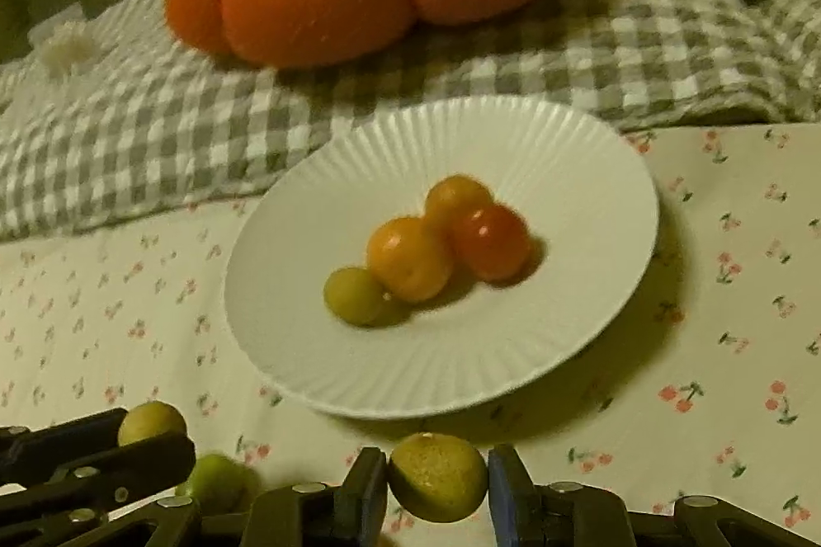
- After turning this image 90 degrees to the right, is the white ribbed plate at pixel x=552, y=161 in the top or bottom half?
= bottom
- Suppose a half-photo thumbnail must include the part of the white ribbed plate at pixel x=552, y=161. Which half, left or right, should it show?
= right
